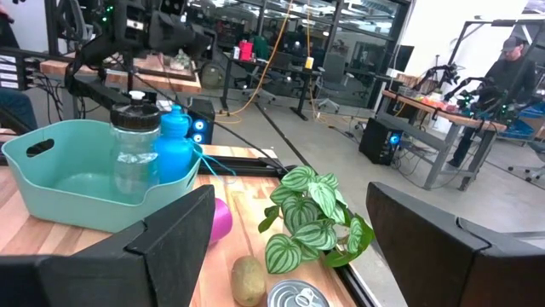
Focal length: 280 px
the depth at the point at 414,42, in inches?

180.6 in

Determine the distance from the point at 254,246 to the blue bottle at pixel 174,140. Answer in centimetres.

23.4 cm

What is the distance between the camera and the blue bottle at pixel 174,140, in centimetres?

48.3 cm

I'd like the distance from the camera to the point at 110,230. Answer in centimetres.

44.3 cm

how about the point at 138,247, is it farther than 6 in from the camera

nope

